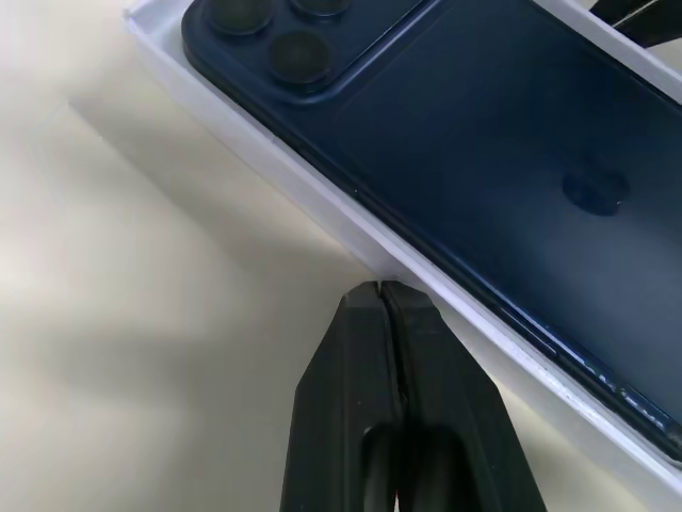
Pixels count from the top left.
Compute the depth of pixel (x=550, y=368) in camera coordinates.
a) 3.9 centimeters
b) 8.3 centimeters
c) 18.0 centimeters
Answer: b
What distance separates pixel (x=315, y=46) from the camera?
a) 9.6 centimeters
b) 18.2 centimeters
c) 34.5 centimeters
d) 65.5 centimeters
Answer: a
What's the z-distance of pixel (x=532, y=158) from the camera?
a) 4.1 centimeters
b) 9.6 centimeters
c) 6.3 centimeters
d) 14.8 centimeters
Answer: b
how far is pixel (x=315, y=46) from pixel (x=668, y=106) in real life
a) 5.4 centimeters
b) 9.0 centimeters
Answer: b
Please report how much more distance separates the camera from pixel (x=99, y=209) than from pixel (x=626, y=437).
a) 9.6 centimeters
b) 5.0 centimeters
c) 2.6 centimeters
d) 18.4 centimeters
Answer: c
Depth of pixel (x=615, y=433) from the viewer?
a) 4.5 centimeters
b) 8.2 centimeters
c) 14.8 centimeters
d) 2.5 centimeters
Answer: b
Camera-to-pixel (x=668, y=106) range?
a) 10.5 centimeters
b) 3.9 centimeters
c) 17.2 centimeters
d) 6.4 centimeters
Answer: a
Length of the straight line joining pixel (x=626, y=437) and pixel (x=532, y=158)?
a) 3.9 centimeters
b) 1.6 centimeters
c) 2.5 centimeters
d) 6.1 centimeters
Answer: d
